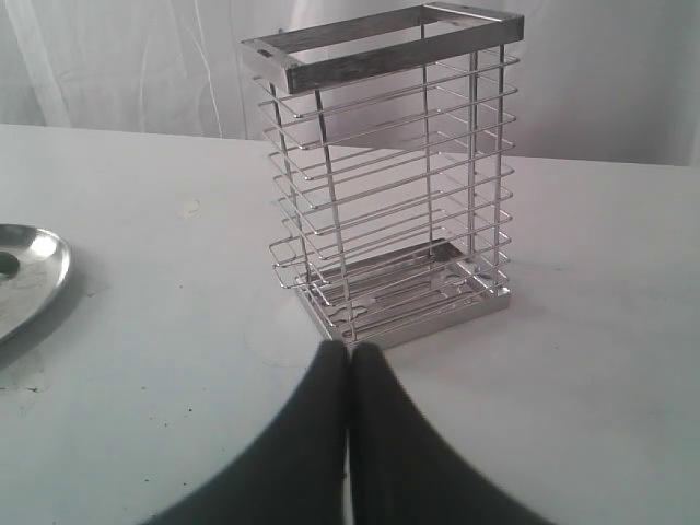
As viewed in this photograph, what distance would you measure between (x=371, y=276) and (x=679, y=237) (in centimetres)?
27.9

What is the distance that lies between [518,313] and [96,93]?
877 millimetres

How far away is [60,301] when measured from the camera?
47.4 cm

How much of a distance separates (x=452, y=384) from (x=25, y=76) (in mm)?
1022

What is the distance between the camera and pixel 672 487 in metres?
0.284

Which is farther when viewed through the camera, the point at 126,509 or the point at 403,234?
the point at 403,234

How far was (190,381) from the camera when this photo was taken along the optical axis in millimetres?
376

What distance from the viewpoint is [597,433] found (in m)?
0.317

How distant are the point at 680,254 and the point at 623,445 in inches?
8.87

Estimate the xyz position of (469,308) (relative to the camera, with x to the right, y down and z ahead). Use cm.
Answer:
(9.2, 5.4, 40.8)

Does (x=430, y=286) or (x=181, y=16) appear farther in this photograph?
(x=181, y=16)

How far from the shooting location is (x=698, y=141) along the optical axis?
666 millimetres

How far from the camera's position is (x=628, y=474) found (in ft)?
0.962

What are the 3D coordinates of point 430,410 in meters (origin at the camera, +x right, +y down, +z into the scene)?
(0.052, 0.109, 0.342)

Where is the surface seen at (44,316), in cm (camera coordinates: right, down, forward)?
(-25.5, 6.6, 45.6)

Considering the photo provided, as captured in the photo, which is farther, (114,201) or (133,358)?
(114,201)

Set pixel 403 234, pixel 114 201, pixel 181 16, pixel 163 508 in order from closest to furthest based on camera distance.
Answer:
1. pixel 163 508
2. pixel 403 234
3. pixel 114 201
4. pixel 181 16

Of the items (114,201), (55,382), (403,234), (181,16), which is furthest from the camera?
(181,16)

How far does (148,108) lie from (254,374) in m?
0.728

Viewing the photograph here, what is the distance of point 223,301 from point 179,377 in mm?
89

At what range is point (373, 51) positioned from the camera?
299mm

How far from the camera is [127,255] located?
1.760 ft

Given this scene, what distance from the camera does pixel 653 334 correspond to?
0.384m
